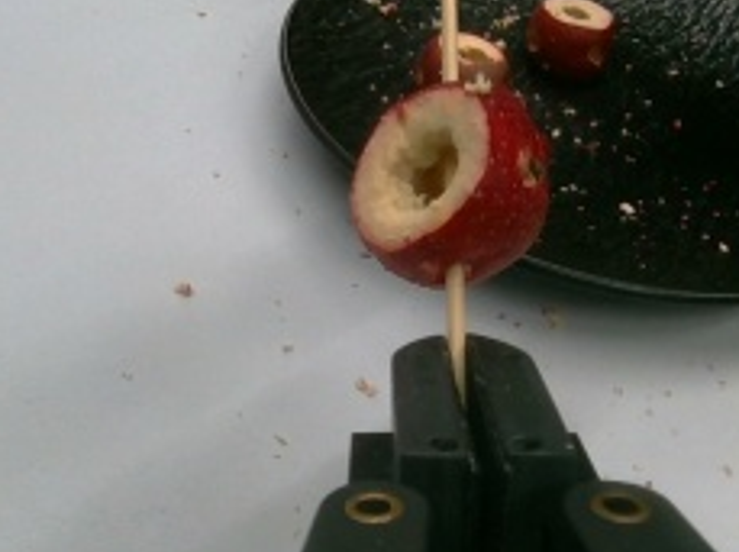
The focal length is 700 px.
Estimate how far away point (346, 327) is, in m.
0.18
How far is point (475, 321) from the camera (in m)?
0.19
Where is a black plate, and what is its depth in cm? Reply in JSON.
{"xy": [734, 172], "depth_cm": 22.8}
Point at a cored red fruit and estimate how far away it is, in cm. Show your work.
Location: (446, 185)
Opposite edges: (450, 85), (450, 266)
Size in the image = 266 - 85 = 181 px
Physical size ≈ 2.3 cm
Distance from the camera = focal length × physical size / size in the image = 700 × 2.3 / 181 = 8.9 cm
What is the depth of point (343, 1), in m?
0.25
